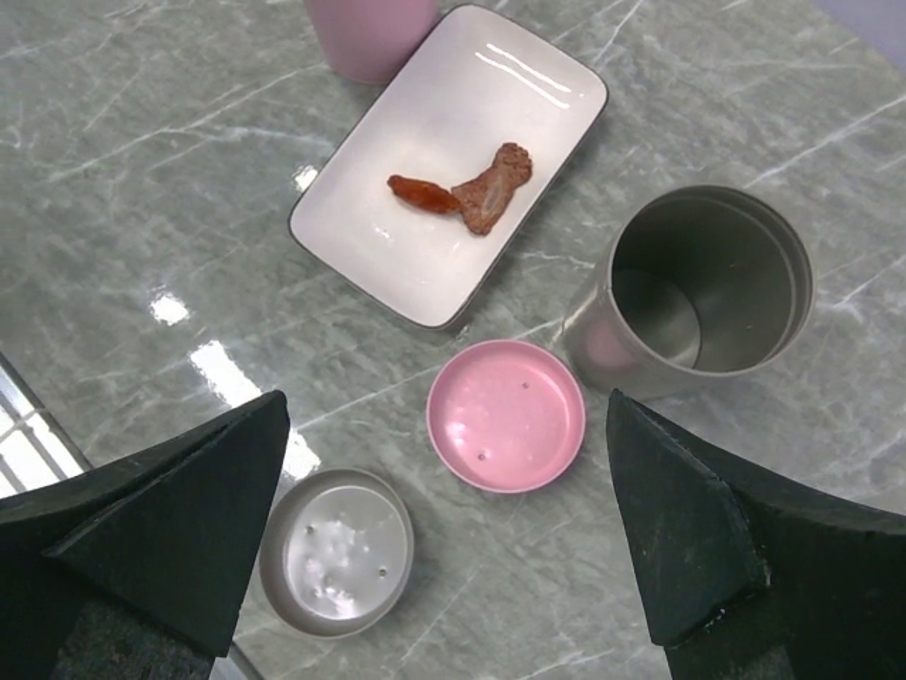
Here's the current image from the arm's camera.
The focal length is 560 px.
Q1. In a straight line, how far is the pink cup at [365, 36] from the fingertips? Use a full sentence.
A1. Measured at the fingertips, my distance to the pink cup at [365, 36] is 37.9 cm.

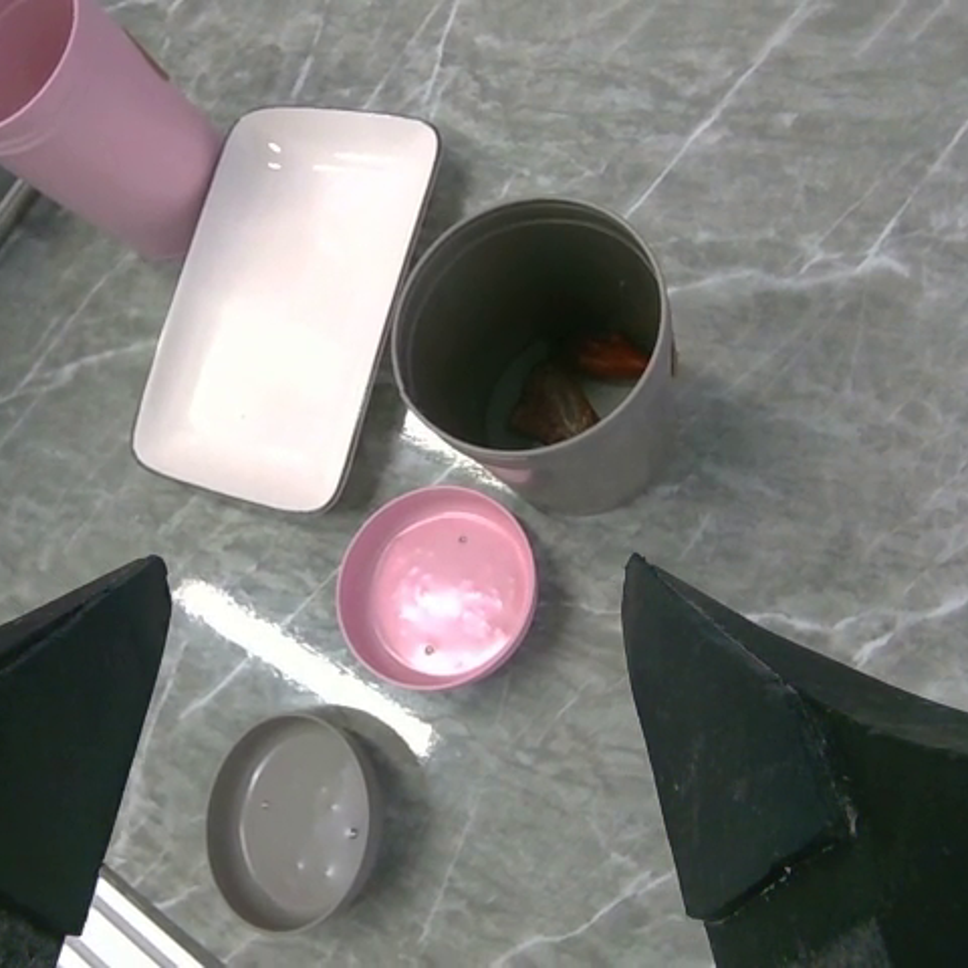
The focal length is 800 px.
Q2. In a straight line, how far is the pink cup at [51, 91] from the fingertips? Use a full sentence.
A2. Measured at the fingertips, my distance to the pink cup at [51, 91] is 38.8 cm.

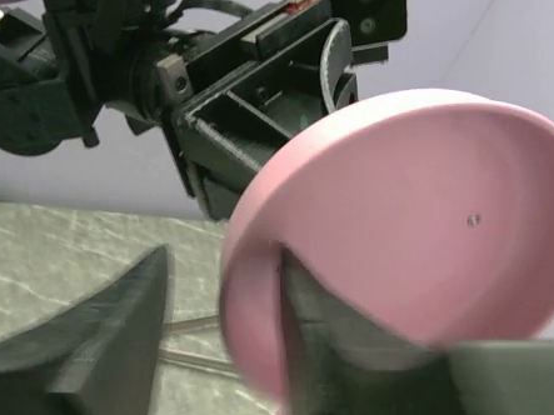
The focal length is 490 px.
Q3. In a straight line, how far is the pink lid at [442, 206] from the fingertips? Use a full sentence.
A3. Measured at the fingertips, my distance to the pink lid at [442, 206] is 7.2 cm.

